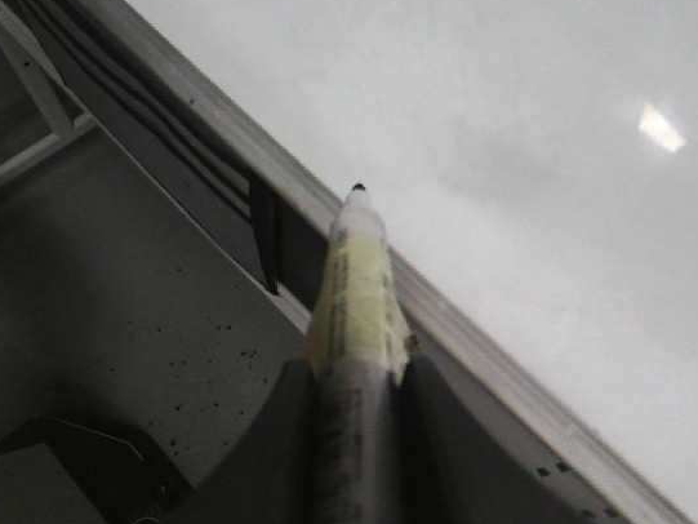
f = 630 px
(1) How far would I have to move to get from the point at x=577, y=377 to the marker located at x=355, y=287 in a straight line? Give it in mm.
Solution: Straight line: 163 mm.
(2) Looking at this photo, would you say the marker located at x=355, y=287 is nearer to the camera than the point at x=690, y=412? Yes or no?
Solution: yes
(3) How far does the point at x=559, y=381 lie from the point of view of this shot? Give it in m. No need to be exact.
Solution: 0.26 m.
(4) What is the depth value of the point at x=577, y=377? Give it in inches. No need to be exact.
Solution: The point at x=577, y=377 sits about 10 in away.
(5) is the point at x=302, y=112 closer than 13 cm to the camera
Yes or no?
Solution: no
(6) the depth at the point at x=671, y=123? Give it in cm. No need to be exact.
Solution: 22 cm.
